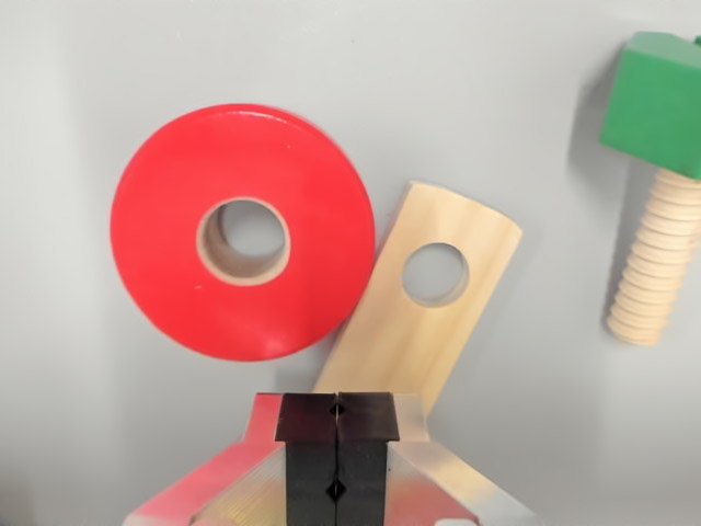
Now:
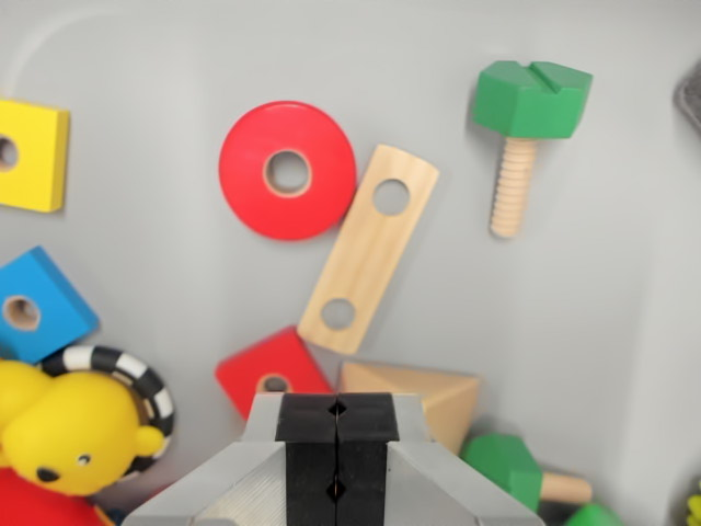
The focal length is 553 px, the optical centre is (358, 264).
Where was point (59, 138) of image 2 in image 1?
out of view
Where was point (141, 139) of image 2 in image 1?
out of view
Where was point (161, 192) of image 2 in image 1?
[21, 263]
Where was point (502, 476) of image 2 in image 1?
out of view
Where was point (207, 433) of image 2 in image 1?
out of view
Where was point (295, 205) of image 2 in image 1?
[258, 298]
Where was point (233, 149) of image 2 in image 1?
[137, 194]
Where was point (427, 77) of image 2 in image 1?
[508, 61]
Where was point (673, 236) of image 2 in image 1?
out of view
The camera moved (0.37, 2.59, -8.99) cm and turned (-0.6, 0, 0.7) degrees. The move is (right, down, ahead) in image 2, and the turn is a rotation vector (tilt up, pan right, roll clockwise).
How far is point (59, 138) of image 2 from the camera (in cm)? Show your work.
Match in image 1: out of view, so can't triangulate
Depth ≈ 19.1 cm
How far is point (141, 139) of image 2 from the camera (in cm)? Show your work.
Match in image 1: out of view, so can't triangulate
Depth ≈ 19.7 cm
